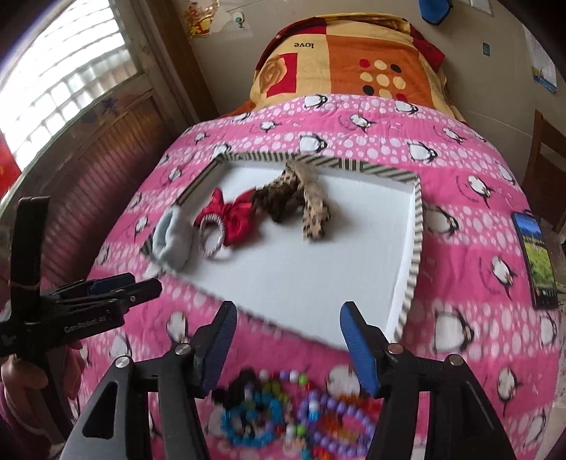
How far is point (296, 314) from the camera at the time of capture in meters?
0.208

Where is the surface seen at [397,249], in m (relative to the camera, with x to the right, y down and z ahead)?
(0.125, -0.002, 0.220)

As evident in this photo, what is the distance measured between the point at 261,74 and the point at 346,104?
0.297 meters

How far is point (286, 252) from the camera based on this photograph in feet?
0.820

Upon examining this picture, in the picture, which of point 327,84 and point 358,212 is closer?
point 358,212

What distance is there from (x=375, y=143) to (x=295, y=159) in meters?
0.144

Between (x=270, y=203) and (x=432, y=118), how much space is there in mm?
386

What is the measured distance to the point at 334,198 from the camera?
278mm

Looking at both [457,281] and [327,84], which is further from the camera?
[327,84]

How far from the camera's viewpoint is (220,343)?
0.088 m

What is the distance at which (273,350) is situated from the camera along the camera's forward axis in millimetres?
193

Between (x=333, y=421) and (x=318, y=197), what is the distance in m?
0.232

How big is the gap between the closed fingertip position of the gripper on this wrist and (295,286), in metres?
0.096

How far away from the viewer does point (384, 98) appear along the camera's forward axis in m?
0.339

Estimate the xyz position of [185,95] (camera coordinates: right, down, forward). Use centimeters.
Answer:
(-36.4, -57.1, 58.9)

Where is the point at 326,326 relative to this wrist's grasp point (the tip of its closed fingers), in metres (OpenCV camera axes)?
(0.038, 0.034, 0.067)

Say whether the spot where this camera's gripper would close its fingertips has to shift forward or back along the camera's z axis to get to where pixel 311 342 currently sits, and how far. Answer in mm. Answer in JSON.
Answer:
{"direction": "forward", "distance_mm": 61}

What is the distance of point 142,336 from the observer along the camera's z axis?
22.6 cm

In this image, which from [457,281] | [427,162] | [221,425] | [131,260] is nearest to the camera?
[221,425]

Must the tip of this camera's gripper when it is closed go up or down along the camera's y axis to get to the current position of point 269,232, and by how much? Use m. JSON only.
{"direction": "up", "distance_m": 0.060}

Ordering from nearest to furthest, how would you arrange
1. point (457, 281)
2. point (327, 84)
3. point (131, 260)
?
point (457, 281), point (131, 260), point (327, 84)

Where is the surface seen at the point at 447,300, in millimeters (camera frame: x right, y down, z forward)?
(168, 52, 176)

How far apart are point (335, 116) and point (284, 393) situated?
0.451 metres

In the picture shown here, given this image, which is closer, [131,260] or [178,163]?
[131,260]

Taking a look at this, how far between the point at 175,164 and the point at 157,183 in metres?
0.061

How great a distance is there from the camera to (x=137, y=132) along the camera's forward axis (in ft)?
1.600

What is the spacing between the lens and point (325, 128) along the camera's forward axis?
0.356 meters
